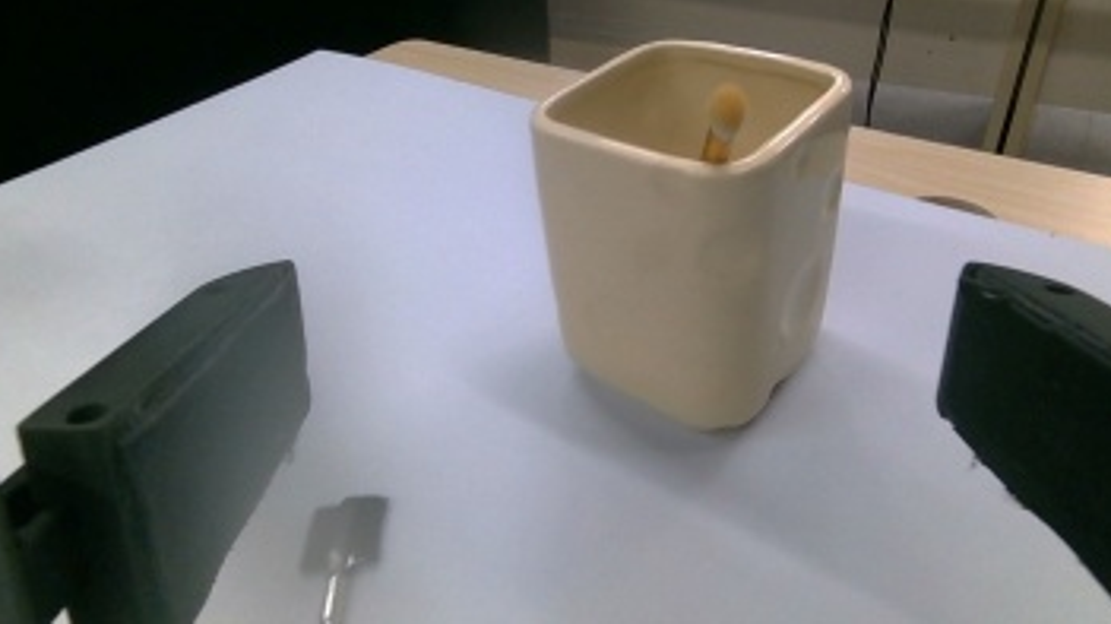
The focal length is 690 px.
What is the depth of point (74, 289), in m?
0.36
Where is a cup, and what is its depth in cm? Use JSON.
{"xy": [688, 239], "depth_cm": 19.0}
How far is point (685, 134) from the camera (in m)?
0.27
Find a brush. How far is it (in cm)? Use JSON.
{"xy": [343, 530], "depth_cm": 22.8}
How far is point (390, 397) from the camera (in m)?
0.28
